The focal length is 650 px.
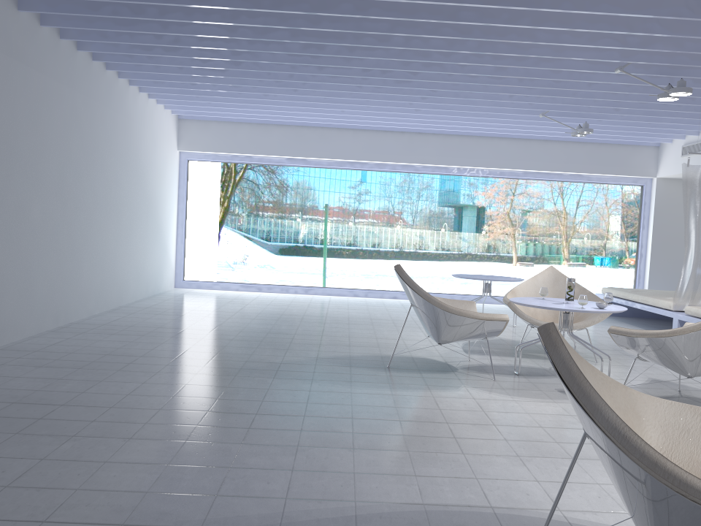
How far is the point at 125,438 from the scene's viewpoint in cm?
290

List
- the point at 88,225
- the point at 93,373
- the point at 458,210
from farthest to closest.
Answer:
the point at 458,210
the point at 88,225
the point at 93,373

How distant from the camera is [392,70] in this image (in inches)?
245

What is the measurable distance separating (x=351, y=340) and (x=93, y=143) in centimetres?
314

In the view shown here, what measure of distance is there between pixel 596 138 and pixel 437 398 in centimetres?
646

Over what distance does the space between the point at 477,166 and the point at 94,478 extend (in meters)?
7.85

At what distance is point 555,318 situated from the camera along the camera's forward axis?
5.76 meters

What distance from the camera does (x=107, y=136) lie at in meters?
6.67

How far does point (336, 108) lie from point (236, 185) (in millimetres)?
3737

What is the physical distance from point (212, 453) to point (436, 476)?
95 centimetres

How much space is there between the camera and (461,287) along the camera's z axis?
1130 centimetres

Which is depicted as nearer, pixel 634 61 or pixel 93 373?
pixel 93 373

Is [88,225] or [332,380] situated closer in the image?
[332,380]

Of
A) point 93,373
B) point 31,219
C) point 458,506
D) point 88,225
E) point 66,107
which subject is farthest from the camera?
point 88,225

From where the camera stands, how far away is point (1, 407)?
328 cm

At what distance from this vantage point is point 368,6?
176 inches

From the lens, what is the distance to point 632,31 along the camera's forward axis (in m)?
4.48

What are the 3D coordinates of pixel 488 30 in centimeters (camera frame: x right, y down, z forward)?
(102, -173, 482)

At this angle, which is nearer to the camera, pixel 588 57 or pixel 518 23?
pixel 518 23

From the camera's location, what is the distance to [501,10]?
176 inches

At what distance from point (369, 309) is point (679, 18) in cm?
496

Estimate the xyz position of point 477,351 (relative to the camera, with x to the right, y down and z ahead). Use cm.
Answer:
(109, 76, 555)

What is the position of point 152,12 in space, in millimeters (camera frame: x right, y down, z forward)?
(-1455, -1836, 4794)
